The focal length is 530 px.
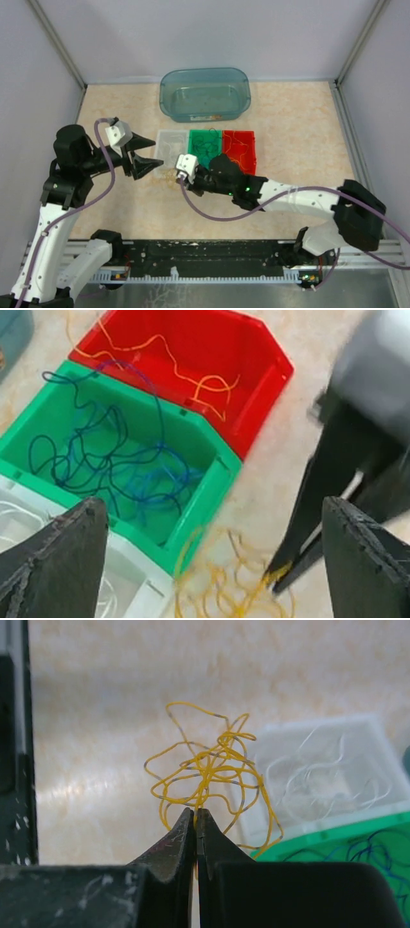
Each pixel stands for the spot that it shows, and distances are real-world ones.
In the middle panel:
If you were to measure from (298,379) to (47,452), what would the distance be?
0.27 metres

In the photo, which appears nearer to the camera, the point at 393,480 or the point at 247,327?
the point at 393,480

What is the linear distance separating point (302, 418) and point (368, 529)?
431 millimetres

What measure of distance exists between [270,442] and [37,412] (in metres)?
0.22

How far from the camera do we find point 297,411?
0.54 meters

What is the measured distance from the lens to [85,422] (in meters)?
0.50

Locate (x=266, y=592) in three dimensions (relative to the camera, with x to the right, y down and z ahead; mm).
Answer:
(52, 108, 452)

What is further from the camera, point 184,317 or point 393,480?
point 184,317

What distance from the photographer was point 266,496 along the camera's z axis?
0.49m

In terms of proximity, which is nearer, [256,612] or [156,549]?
[156,549]

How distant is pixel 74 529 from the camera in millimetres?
117

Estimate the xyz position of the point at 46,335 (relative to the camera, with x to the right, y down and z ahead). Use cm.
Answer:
(-17.9, -14.6, 59.8)

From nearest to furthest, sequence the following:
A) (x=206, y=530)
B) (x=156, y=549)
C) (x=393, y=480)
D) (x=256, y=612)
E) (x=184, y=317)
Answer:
(x=393, y=480) < (x=156, y=549) < (x=256, y=612) < (x=206, y=530) < (x=184, y=317)

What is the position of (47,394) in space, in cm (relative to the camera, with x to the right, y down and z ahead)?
(-13.7, -6.1, 46.2)

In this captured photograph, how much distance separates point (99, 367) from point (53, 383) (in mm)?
42

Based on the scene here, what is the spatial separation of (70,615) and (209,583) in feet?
1.15

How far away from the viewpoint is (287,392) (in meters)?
0.55

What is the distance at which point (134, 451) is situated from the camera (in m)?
0.50

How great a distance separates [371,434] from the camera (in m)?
0.20

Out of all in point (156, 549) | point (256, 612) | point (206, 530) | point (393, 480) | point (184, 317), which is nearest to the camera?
point (393, 480)

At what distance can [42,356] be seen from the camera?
0.58m

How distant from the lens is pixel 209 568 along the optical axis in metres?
0.46

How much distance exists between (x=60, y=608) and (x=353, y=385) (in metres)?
0.11
